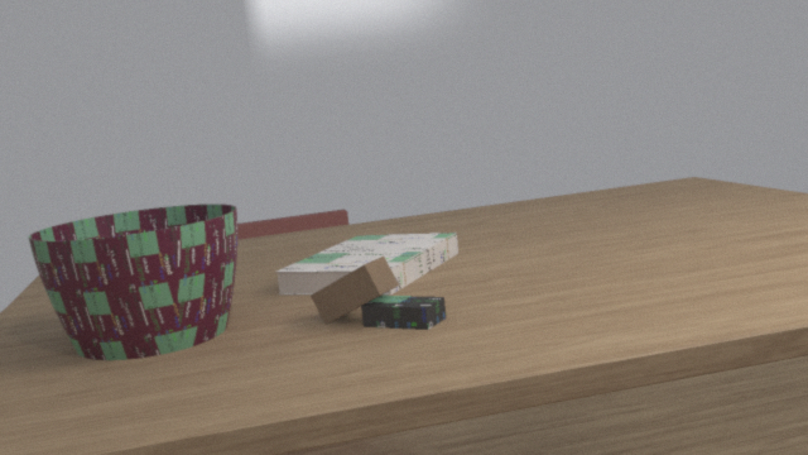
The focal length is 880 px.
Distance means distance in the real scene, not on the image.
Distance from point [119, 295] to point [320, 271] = 29.3 centimetres
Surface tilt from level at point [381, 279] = 65°
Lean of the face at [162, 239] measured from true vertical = 4°
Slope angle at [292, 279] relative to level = 88°
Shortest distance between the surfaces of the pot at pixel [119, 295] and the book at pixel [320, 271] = 9.7 centimetres
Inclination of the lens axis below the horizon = 9°
